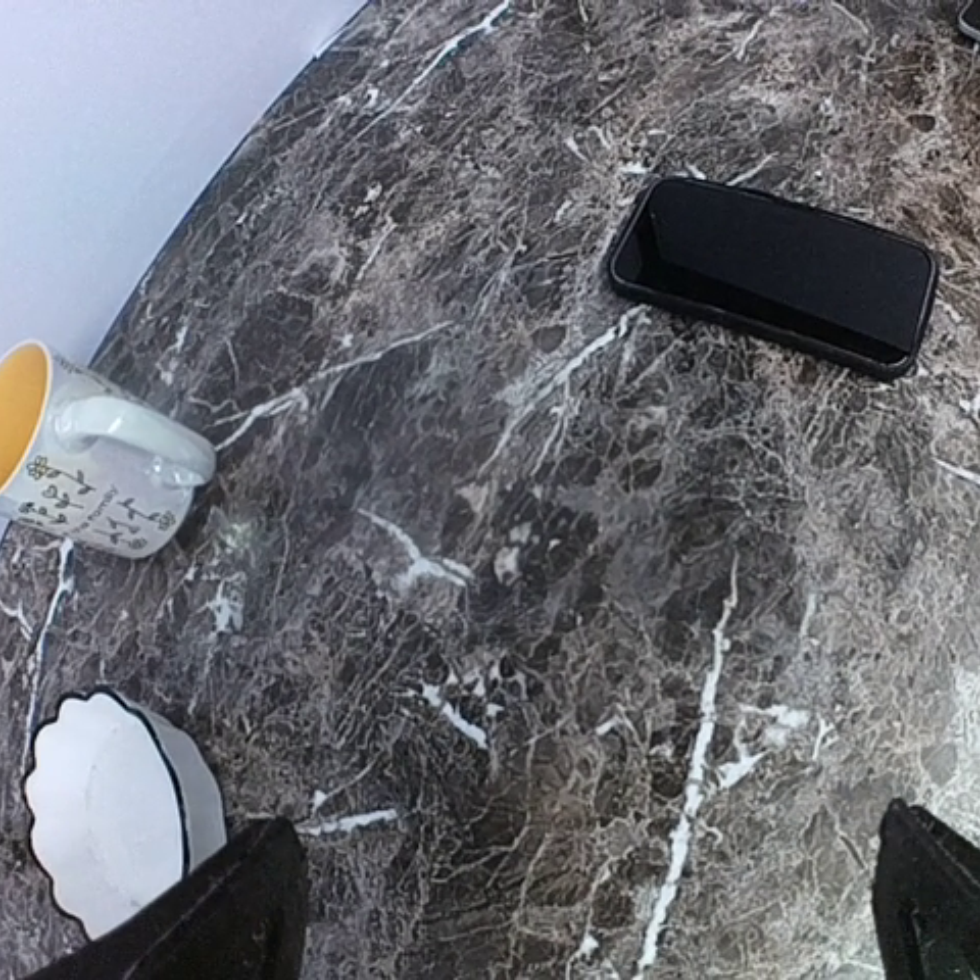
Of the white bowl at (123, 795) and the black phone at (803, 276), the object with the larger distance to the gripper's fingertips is the white bowl.
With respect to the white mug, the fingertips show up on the right side of the frame.
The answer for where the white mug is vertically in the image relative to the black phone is down.
